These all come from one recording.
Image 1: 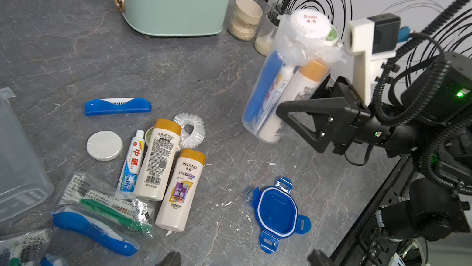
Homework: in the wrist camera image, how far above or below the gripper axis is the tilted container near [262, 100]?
Shift 15 millimeters up to line up.
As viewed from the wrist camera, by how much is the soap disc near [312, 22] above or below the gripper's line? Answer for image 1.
The soap disc near [312, 22] is 97 millimeters up.
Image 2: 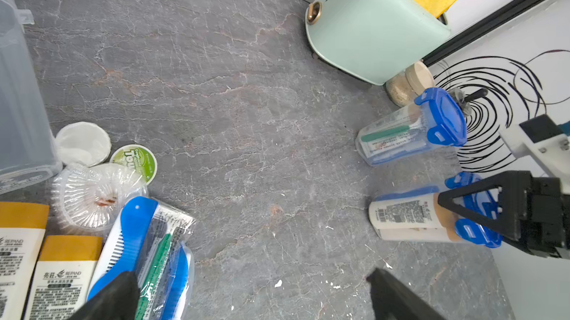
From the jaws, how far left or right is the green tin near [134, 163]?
That's 124 millimeters to the left.
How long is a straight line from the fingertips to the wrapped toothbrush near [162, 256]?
About 166 millimeters straight-line.
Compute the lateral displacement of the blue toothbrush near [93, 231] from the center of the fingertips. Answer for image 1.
Estimate: 186 millimeters to the left.
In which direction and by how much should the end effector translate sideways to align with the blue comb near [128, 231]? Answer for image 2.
Roughly 113 millimeters to the left for the blue comb near [128, 231].
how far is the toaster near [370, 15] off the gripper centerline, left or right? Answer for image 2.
Estimate: 191 millimeters to the right.
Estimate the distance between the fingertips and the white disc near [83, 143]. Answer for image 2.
That's about 227 millimeters.
